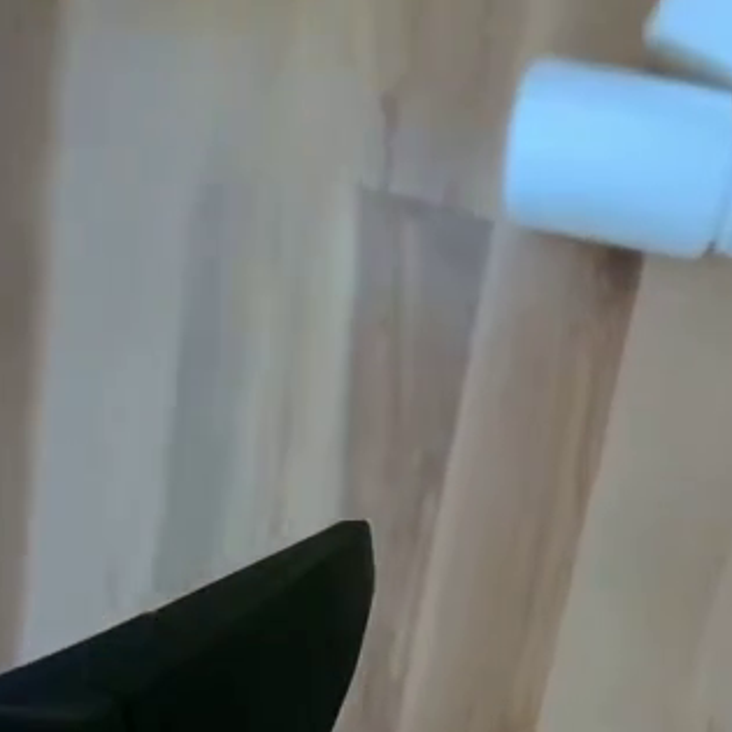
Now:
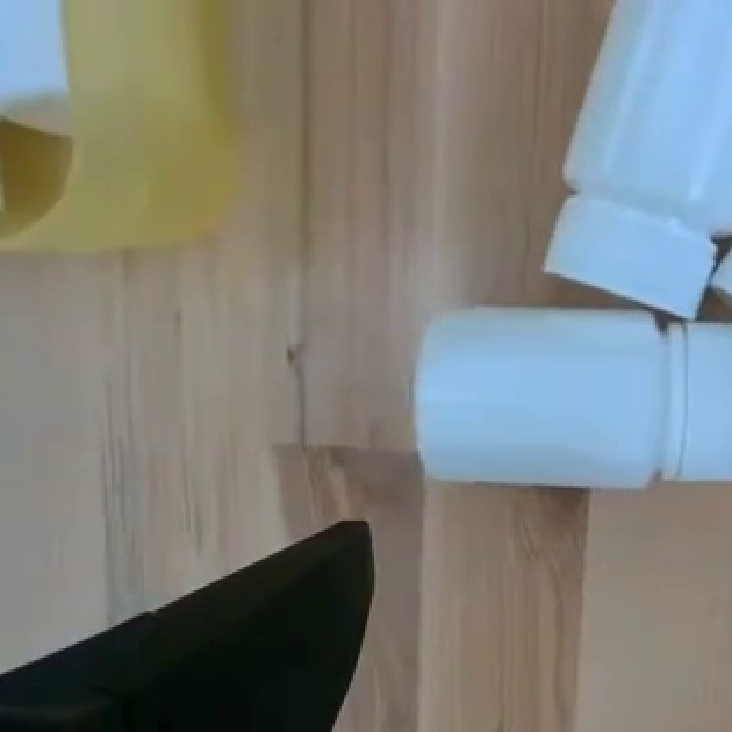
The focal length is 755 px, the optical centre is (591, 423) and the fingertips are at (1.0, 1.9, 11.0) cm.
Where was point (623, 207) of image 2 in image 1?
out of view
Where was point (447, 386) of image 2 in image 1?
[541, 128]
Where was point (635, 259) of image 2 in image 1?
out of view
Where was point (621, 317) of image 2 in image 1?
[707, 91]
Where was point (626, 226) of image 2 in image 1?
out of view
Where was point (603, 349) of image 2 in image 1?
[685, 118]
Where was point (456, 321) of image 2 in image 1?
[555, 71]
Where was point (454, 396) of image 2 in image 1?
[545, 138]
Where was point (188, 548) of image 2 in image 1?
[263, 281]
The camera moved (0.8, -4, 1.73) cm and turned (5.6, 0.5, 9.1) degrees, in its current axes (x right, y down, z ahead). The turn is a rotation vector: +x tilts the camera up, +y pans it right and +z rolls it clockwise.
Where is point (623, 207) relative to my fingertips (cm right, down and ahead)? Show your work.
Match in image 1: out of view, so can't triangulate
Depth: about 15.2 cm
Right of the camera = (x - centre x) * depth / focal length = (623 - 591) * 15.2 / 755 = 0.6 cm
Down from the camera = (y - centre y) * depth / focal length = (207 - 423) * 15.2 / 755 = -4.3 cm
Offset = (right, down, depth) - fingertips = (0.6, -4.3, 15.2) - (1.0, 1.9, 11.0) = (-0.4, -6.2, 4.2) cm
Would closing now pinch that exact spot? no
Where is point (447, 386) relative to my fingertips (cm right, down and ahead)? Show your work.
Match in image 1: (541, 128)
Lens distortion: small
Without the rotation = (541, 128) rotated by (-5.6, -0.5, -9.1) degrees = (497, 221)
Shift in y = 221 - 386 = -165 px
Pixels from centre = 221 - 423 = -202 px
Depth = (focal length * move down - pixels from centre * move ahead) / shift = (755 * (-4) - (-202) * 1.73) / (-165) = (-3020 - (-349.46)) / (-165) = -2670.54 / (-165) = 16.2 cm
Right of the camera = (x - centre x) * depth / focal length = (447 - 591) * 16.2 / 755 = -3.1 cm
Down from the camera = (y - centre y) * depth / focal length = (386 - 423) * 16.2 / 755 = -0.8 cm
Offset = (right, down, depth) - fingertips = (-3.1, -0.8, 16.2) - (1.0, 1.9, 11.0) = (-4.1, -2.7, 5.2) cm
Would closing now pinch that exact spot? no
